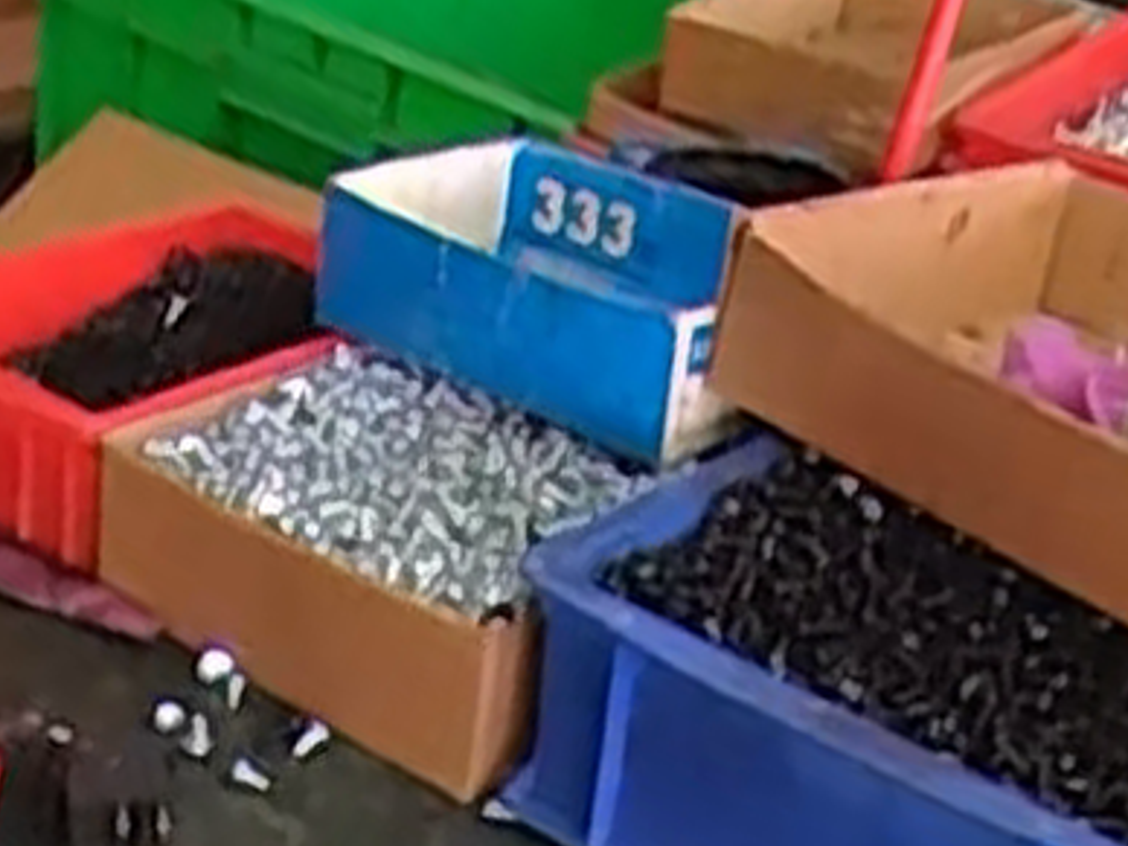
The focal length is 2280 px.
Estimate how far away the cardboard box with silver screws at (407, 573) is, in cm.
70.9
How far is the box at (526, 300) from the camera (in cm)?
77.2
